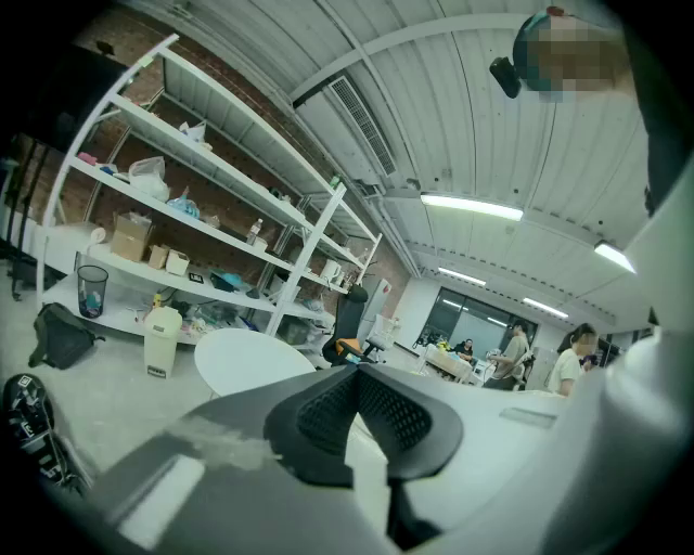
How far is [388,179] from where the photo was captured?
230.3cm

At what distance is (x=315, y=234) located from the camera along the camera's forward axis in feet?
4.930

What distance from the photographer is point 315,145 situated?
173.7 cm

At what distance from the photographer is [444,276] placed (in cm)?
501.4

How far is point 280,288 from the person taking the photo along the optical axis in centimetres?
179.4

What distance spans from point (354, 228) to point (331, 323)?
4.639ft

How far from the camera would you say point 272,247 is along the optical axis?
1.829m

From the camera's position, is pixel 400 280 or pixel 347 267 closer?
pixel 347 267

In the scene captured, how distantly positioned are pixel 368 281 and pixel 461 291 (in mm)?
3778

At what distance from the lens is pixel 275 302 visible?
63.03 inches

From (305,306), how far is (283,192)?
4.563ft

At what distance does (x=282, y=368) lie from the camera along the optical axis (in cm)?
59.0

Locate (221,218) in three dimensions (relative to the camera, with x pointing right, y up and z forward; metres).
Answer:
(-1.298, 0.635, 1.323)

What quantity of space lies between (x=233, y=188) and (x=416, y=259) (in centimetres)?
471.4

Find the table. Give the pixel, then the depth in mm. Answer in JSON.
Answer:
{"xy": [244, 357], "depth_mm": 531}

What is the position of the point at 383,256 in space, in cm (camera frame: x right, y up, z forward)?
(75.6, 61.0, 384.8)

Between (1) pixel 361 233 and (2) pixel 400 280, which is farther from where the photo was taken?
(2) pixel 400 280

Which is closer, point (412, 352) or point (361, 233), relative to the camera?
point (361, 233)
